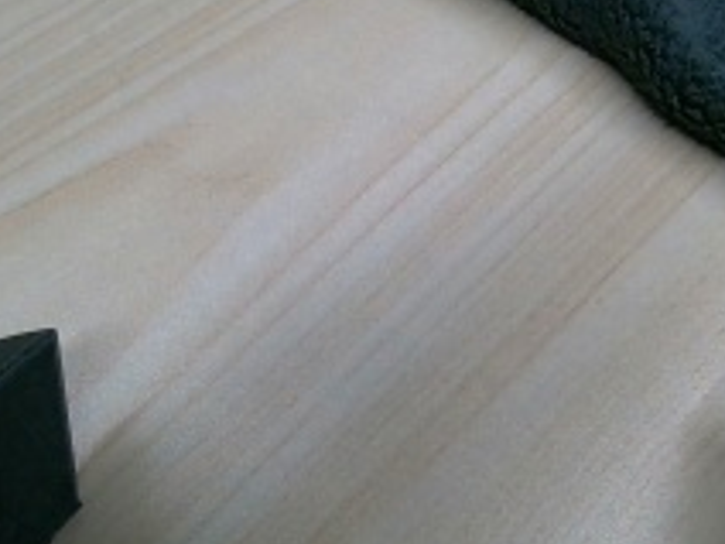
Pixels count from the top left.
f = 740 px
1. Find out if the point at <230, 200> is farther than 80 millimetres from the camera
Yes
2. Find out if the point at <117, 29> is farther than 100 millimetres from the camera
Yes
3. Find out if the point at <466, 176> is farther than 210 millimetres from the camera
No
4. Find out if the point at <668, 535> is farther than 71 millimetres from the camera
Yes
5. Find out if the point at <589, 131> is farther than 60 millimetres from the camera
Yes
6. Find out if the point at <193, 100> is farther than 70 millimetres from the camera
Yes
